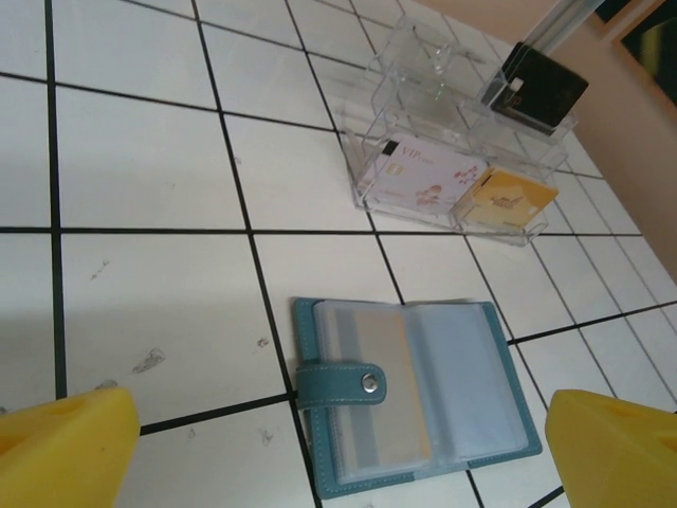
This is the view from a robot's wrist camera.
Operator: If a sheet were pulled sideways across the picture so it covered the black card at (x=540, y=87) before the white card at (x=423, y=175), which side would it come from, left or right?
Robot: right
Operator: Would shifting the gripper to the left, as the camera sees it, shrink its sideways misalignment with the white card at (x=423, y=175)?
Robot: no
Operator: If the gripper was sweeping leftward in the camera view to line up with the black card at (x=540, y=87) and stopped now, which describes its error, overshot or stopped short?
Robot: overshot
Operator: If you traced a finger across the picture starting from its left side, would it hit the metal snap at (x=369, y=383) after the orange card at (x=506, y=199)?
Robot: no
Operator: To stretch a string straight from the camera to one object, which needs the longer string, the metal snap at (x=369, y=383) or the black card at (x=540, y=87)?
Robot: the black card
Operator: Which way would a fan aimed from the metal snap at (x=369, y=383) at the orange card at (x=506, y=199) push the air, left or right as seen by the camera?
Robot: right
